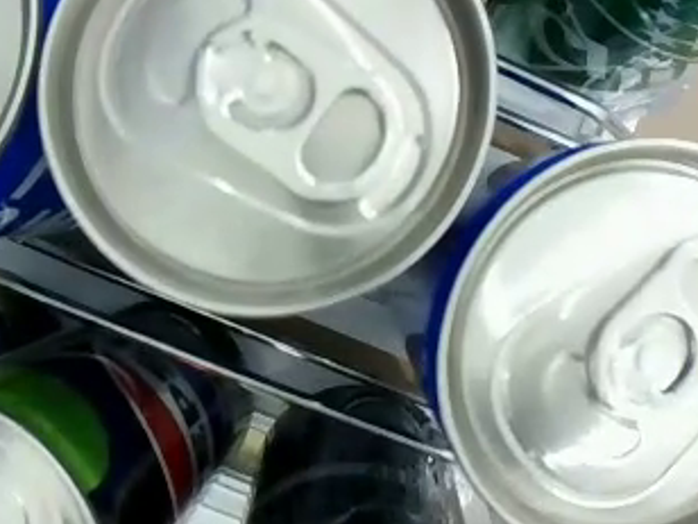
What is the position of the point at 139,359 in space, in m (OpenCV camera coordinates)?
(-0.047, 0.021, 0.178)

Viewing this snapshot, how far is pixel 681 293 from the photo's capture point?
0.09 m

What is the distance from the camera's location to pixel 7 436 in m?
0.11

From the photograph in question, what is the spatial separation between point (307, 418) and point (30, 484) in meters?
0.08

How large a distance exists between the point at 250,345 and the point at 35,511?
119 millimetres

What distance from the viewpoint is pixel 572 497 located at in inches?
3.62

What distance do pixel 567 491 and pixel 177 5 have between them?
2.86 inches

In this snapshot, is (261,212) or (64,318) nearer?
(261,212)

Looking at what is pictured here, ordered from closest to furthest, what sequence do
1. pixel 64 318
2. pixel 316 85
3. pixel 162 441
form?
pixel 316 85
pixel 162 441
pixel 64 318

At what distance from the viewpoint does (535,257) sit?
9.0cm

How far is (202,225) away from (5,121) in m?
0.03

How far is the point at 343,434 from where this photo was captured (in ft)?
0.54

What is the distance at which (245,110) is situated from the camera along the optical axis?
90mm

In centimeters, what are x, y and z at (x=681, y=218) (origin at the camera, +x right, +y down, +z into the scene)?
(3.9, -0.5, 9.0)

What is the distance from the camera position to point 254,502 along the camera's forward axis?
15.4 cm

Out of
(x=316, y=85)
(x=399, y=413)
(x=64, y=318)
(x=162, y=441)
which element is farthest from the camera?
(x=64, y=318)

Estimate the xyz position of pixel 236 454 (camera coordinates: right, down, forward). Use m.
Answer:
(-0.031, 0.054, 0.222)

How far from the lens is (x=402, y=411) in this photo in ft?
0.59

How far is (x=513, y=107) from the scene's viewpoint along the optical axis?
0.21 metres

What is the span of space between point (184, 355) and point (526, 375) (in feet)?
0.41

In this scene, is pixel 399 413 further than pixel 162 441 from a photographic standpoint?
Yes

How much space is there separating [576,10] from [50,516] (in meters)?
0.13

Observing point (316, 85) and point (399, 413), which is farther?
point (399, 413)
